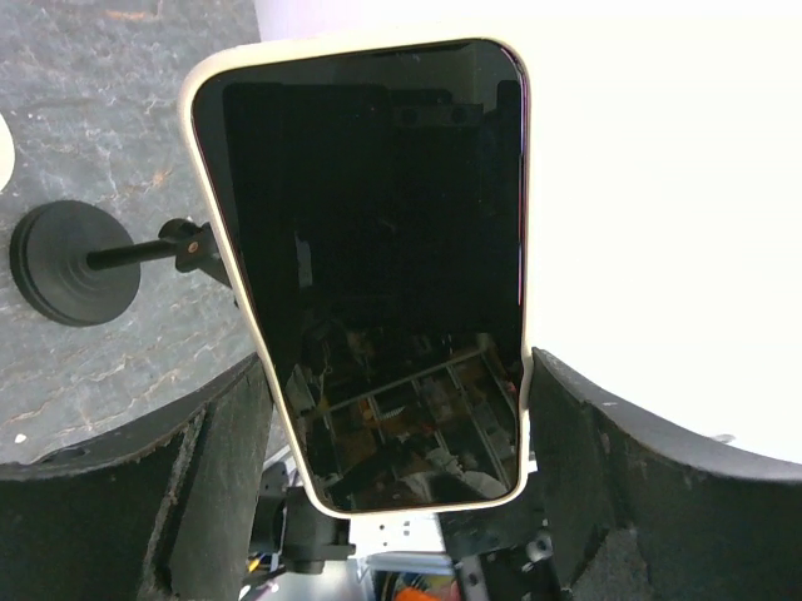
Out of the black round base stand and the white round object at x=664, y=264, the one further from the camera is the white round object.
